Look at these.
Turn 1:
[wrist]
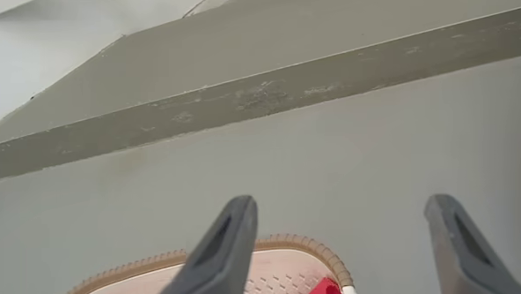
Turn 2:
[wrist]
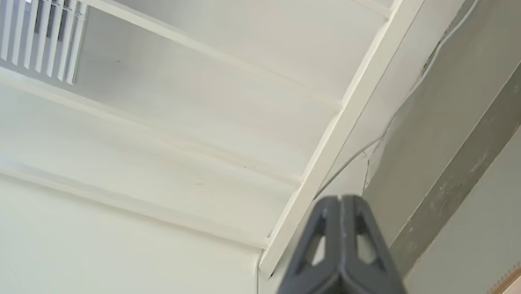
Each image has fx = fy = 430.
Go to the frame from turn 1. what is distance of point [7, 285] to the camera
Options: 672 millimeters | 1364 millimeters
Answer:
672 millimeters
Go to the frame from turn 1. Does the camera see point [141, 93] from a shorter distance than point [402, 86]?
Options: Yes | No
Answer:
No
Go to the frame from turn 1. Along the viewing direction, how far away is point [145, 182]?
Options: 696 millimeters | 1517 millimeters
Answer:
696 millimeters
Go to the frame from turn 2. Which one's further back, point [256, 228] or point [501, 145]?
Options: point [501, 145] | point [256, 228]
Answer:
point [256, 228]
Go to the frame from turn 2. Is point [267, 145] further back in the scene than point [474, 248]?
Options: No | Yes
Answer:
Yes
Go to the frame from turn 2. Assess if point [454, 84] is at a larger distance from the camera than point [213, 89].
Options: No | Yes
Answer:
No
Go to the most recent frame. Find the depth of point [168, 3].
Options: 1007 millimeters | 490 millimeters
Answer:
1007 millimeters
